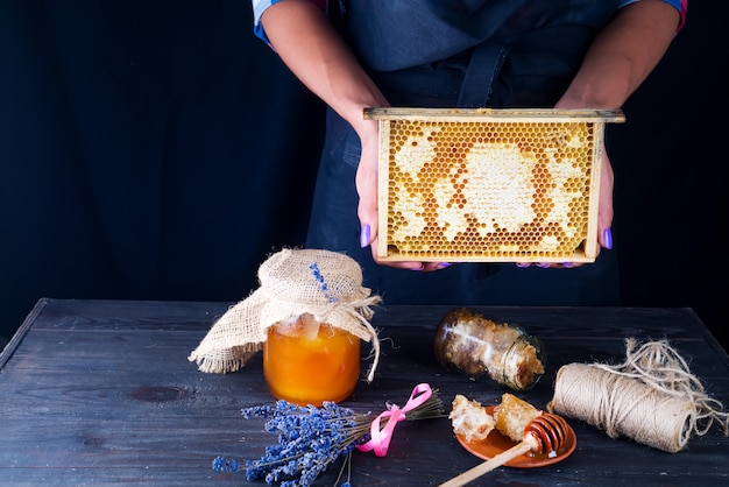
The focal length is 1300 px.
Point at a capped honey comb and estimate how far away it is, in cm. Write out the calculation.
Position in the image: (488, 183)
Edge pixels: (379, 185), (597, 181)
Apparent size = sqrt((597 - 379)**2 + (185 - 181)**2) = 218 px
Real size ~ 19.2 cm
Distance from the camera = focal length * real size / apparent size = 1300 * 19.2 / 218 = 114.5 cm
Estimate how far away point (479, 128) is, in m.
1.124
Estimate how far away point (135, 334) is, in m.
1.289
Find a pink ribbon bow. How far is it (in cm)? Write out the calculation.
Position in the image: (393, 420)
Edge pixels: (365, 451), (426, 385)
Apparent size = sqrt((426 - 365)**2 + (451 - 385)**2) = 90 px
Real size ~ 7.7 cm
Distance from the camera = focal length * real size / apparent size = 1300 * 7.7 / 90 = 111.2 cm
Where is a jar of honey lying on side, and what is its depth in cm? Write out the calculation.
Position in the image: (489, 350)
Edge pixels: (436, 331), (543, 369)
Apparent size = sqrt((543 - 436)**2 + (369 - 331)**2) = 114 px
Real size ~ 10.4 cm
Distance from the camera = focal length * real size / apparent size = 1300 * 10.4 / 114 = 118.6 cm
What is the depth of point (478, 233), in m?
1.157
